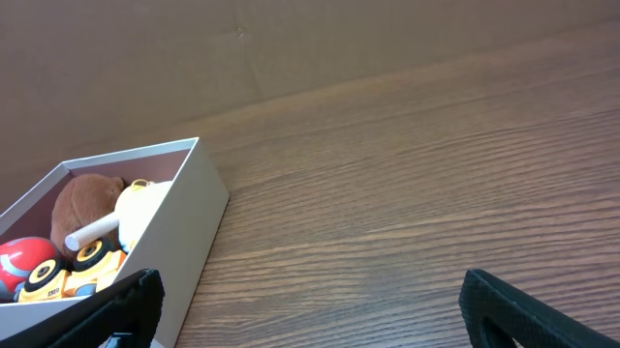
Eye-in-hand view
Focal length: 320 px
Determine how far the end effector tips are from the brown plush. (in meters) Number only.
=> 0.323
